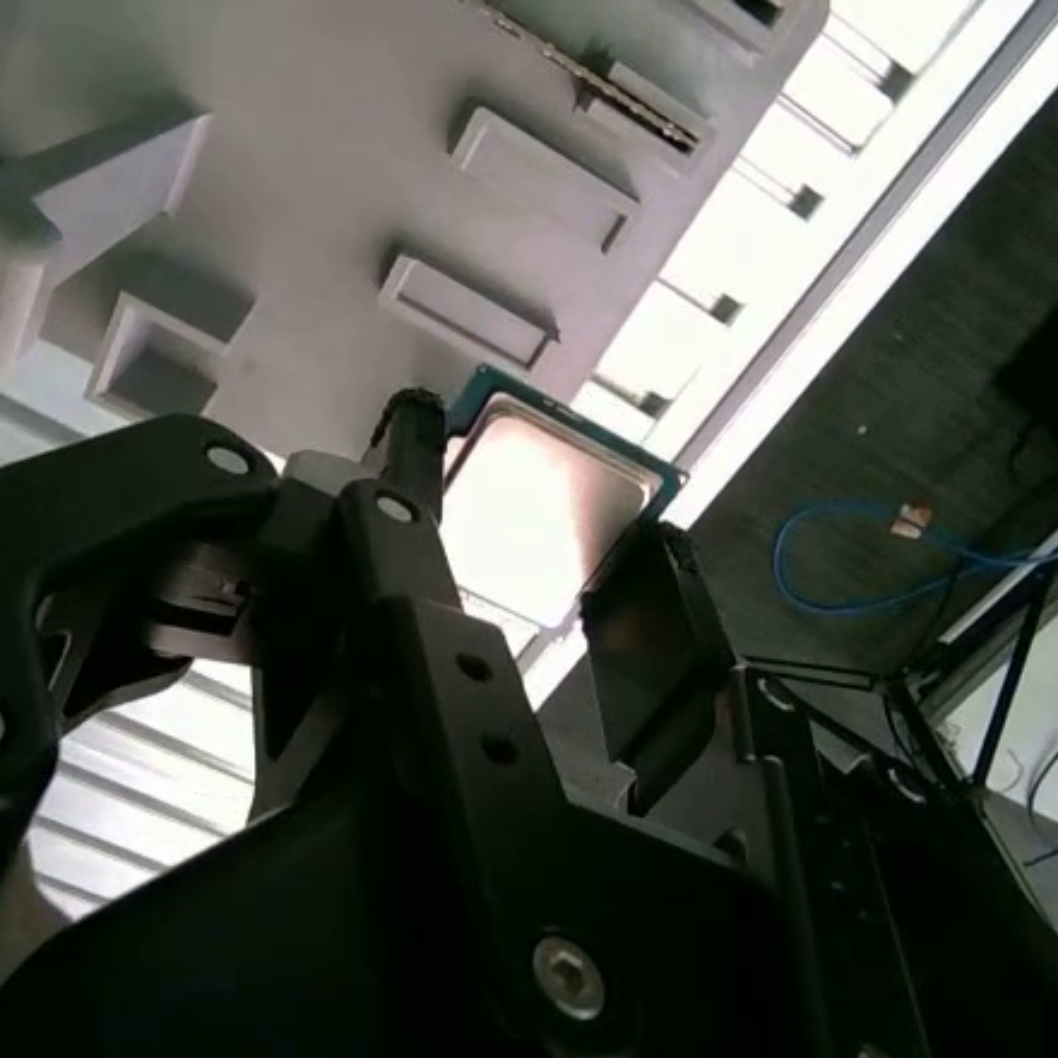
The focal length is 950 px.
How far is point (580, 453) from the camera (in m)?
0.147
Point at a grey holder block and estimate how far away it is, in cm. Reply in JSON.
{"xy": [421, 294], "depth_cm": 29.8}
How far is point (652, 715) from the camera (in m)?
0.132
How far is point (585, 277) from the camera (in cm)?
30.1
